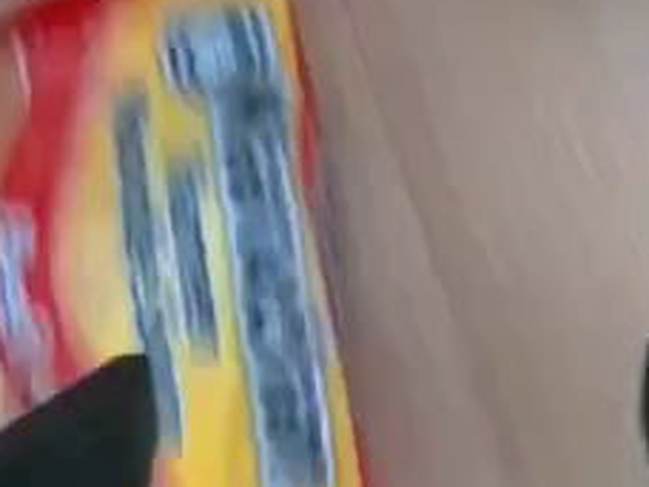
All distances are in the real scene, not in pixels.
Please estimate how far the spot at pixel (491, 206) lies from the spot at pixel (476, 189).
0.4 centimeters.
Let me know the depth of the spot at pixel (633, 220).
17.7 centimeters.
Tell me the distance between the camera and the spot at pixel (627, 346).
17.5 centimeters.
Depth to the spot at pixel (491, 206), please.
18.3 centimeters.
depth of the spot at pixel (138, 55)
17.5 centimeters.
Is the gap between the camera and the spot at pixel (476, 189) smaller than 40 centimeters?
Yes.
